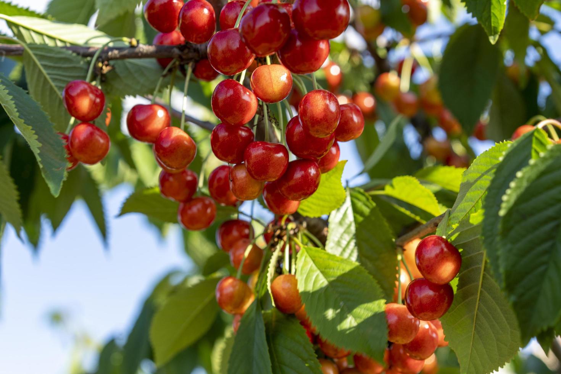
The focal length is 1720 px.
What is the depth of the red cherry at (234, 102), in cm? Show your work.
Opposite edges: (233, 79), (233, 125)
True size: about 2.1 cm
Size in the image = 125 - 79 = 46 px
Depth = focal length * true size / size in the image = 1720 * 2.1 / 46 = 78.5 cm
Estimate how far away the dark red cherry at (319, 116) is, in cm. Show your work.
Opposite edges: (319, 89), (319, 137)
True size: about 2.1 cm
Size in the image = 137 - 89 = 48 px
Depth = focal length * true size / size in the image = 1720 * 2.1 / 48 = 75.2 cm
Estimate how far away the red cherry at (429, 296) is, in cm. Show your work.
Opposite edges: (404, 298), (453, 298)
True size: about 2.2 cm
Size in the image = 453 - 404 = 49 px
Depth = focal length * true size / size in the image = 1720 * 2.2 / 49 = 77.2 cm
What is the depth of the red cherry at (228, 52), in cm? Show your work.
Opposite edges: (215, 33), (240, 72)
True size: about 2.0 cm
Size in the image = sqrt((240 - 215)^2 + (72 - 33)^2) = 46 px
Depth = focal length * true size / size in the image = 1720 * 2.0 / 46 = 74.8 cm
